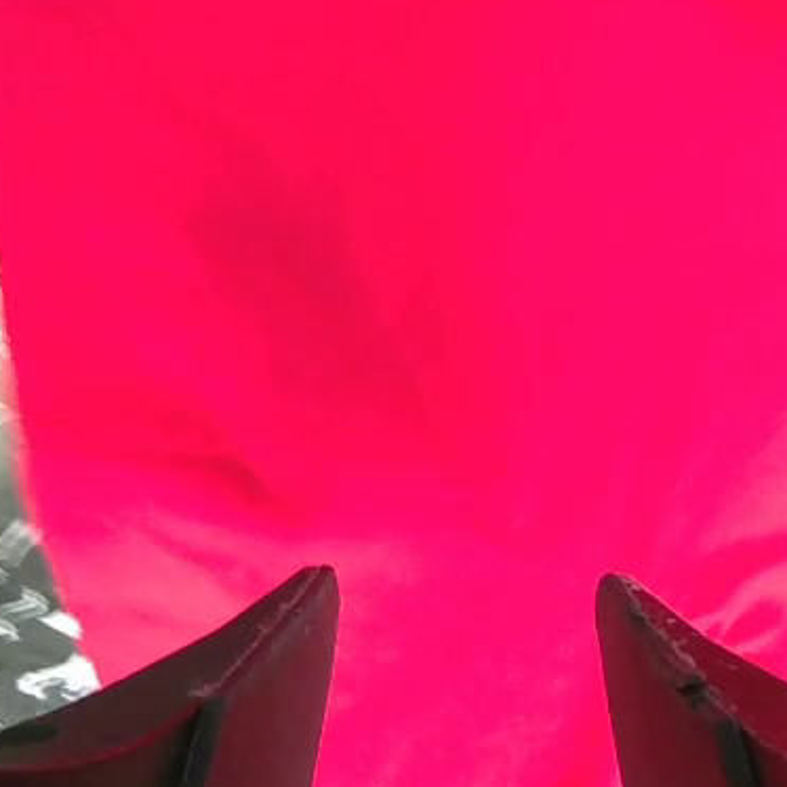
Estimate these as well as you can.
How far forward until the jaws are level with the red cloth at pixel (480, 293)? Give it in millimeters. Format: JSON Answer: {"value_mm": 58}
